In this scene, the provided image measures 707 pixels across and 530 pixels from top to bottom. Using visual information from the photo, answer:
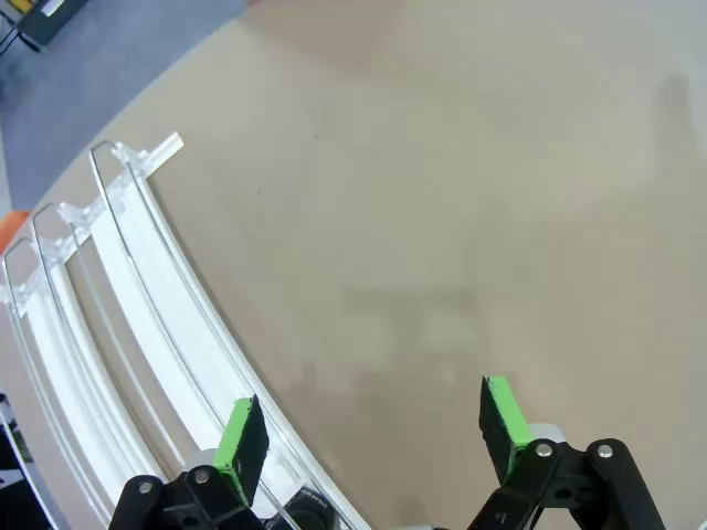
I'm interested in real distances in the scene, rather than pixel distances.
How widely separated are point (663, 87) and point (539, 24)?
0.388 feet

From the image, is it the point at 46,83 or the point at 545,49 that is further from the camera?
the point at 46,83

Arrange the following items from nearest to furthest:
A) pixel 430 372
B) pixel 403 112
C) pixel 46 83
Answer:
pixel 430 372 → pixel 403 112 → pixel 46 83

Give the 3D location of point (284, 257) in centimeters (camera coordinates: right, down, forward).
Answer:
(-5.0, -1.8, 25.8)

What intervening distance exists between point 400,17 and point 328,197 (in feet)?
0.54

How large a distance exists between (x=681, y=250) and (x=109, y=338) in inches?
17.06

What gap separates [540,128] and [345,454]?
25.6 cm

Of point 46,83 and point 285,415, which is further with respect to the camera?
point 46,83

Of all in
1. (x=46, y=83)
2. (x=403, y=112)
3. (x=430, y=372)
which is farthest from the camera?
(x=46, y=83)

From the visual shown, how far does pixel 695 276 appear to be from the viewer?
0.714ft

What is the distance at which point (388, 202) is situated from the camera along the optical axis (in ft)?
0.83

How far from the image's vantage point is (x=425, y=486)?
230 mm

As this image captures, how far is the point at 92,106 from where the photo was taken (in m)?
1.02

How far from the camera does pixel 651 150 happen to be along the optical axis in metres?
0.23

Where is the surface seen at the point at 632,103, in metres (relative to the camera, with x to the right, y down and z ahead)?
(0.211, -0.141, 0.238)

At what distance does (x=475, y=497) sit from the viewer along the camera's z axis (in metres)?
0.22

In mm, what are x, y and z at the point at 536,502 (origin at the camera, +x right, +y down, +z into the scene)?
(40, 50, 76)

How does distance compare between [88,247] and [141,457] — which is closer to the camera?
[141,457]

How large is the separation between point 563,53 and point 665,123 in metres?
0.10

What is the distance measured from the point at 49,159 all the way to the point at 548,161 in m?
1.46

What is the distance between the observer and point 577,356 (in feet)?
0.74

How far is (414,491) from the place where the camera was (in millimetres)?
230

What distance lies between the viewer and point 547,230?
0.24 metres
